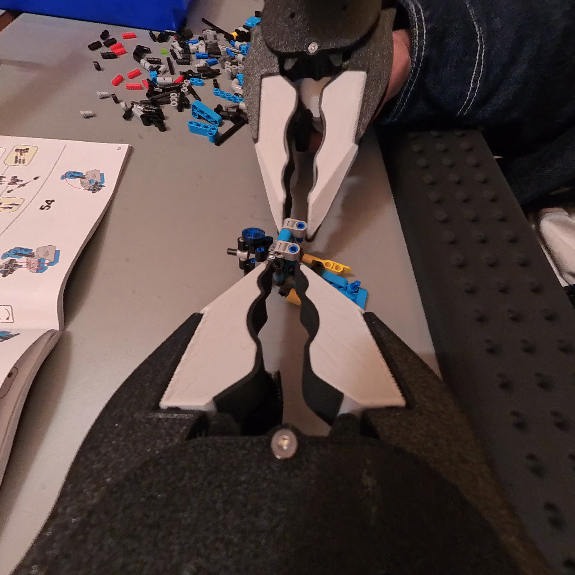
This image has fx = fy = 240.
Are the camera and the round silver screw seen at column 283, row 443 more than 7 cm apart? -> No.
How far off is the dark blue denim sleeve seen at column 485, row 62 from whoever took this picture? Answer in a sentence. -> The scene depth at the dark blue denim sleeve seen at column 485, row 62 is 20.5 cm.
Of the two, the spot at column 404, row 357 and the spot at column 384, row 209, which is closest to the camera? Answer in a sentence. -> Comparing the spot at column 404, row 357 and the spot at column 384, row 209, the smaller distance from the camera belongs to the spot at column 404, row 357.
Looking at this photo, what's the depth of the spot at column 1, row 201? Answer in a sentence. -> The distance between the lens and the spot at column 1, row 201 is 19.2 cm.
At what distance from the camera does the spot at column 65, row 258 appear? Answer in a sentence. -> The z-distance from the camera to the spot at column 65, row 258 is 16.9 cm.
